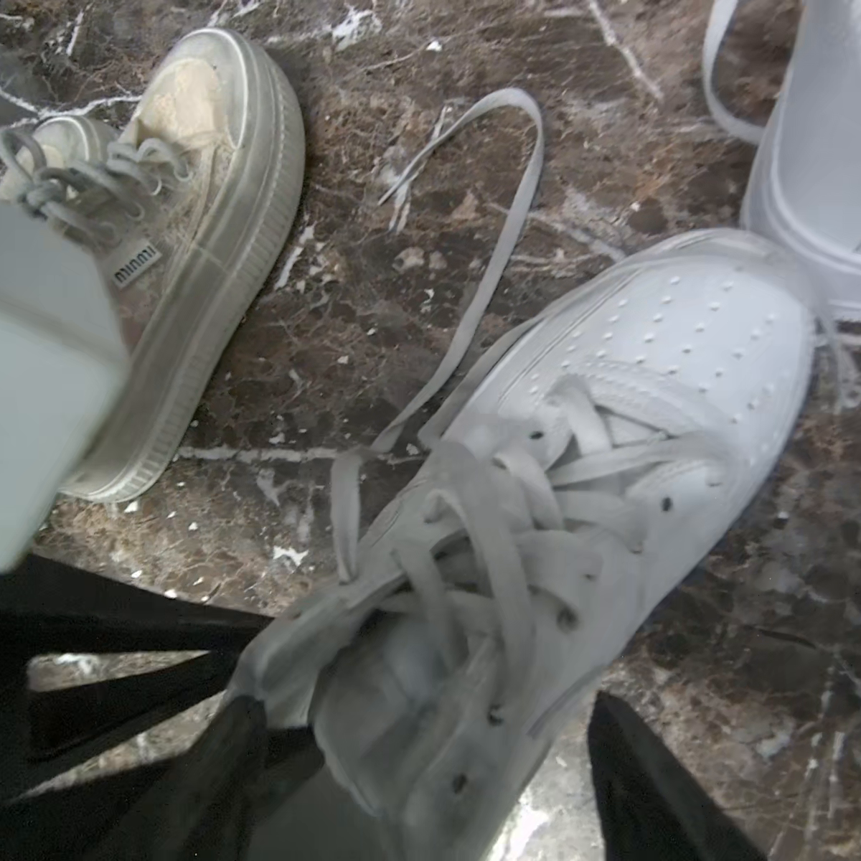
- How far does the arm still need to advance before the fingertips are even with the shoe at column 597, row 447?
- That'd be 5.6 cm.
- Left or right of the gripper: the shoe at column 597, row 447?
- Right.
